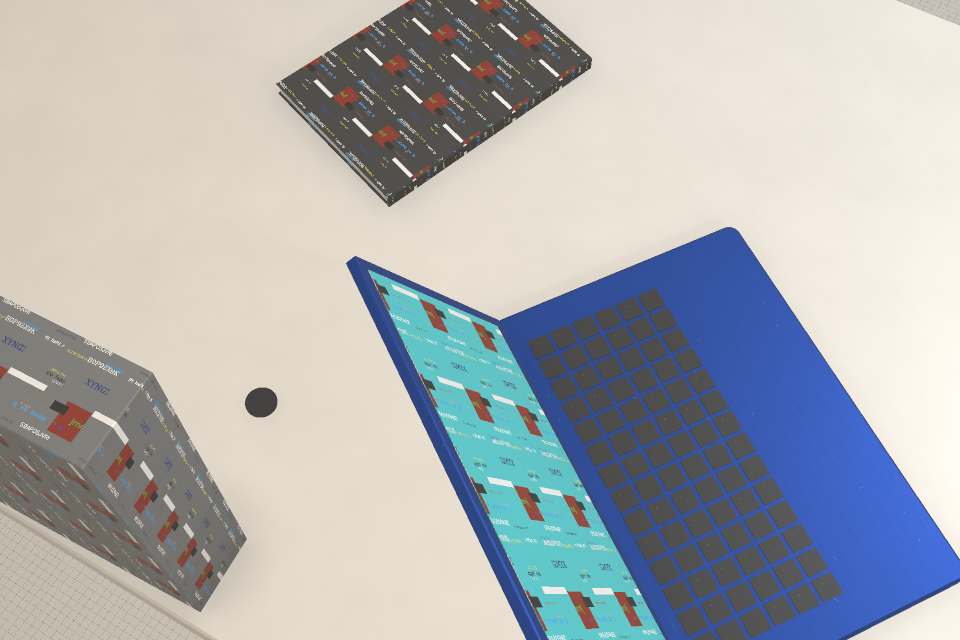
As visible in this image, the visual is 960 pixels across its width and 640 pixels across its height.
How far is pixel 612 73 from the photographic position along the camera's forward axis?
1.021 meters

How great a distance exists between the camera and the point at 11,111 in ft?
3.277

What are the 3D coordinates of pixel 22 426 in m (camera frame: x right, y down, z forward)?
(-0.223, 0.052, 0.566)

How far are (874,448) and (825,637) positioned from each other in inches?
5.75

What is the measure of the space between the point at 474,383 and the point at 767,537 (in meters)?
0.237

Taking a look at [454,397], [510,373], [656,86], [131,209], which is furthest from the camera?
[656,86]

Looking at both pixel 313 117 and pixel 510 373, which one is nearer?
pixel 510 373

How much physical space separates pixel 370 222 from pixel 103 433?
0.416m

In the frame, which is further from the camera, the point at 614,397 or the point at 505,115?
the point at 505,115

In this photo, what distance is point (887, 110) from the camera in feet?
3.288

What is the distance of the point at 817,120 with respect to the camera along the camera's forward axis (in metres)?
0.997

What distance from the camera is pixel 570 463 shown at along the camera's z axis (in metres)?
0.825

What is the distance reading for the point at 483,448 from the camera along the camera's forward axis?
0.707 m

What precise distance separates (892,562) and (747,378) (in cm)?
16.4

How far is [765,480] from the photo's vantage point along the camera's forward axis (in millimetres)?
829

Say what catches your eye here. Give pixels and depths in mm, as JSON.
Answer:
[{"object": "coin", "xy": [261, 402], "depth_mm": 868}]

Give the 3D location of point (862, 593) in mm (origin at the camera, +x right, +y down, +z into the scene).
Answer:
(261, 186, 792)

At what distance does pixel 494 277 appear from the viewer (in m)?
0.922
